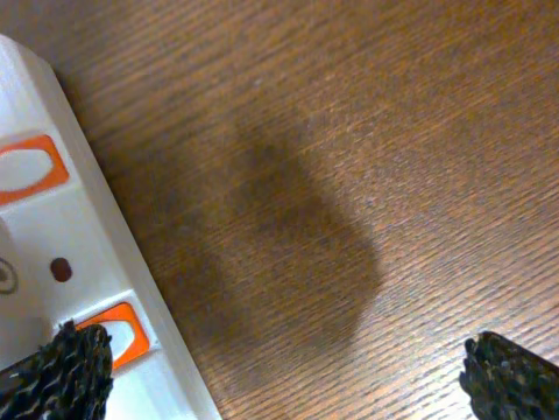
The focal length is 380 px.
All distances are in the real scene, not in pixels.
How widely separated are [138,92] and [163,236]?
0.051 m

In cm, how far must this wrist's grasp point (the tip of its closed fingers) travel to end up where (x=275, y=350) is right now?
3.6

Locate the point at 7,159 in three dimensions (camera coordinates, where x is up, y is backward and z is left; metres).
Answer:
(0.014, -0.109, 0.077)

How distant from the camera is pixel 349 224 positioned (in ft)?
0.425

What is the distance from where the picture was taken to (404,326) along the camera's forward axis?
127mm

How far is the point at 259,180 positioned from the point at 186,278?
4.2cm

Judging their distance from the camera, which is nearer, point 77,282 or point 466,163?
point 77,282

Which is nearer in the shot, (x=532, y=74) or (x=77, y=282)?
(x=77, y=282)

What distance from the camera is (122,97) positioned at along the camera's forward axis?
135 millimetres

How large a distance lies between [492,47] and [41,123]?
0.151 metres

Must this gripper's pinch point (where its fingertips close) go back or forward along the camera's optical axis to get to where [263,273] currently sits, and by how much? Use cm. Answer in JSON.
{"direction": "forward", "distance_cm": 3.5}

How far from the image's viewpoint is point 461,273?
0.127 metres

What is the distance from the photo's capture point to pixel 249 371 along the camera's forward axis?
12.8 cm

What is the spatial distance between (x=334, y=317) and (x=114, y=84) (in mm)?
112

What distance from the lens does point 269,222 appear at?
0.428ft

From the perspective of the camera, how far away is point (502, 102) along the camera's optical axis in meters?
0.130

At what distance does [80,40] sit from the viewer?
0.137 m

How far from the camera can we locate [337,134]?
0.131m

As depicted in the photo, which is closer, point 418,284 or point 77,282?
point 77,282

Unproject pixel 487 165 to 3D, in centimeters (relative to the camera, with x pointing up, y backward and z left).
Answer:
(1.6, -12.9, -7.3)

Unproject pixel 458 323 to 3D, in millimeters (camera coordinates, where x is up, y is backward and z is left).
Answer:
(-39, -126, -61)

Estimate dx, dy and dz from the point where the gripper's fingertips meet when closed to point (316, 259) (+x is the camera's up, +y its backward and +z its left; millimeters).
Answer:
(18, -34, -9)

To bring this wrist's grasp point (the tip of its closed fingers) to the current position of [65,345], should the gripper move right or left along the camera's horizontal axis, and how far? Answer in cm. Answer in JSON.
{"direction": "left", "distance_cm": 4.9}

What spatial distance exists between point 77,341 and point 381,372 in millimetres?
93

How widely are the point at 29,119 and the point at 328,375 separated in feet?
0.403
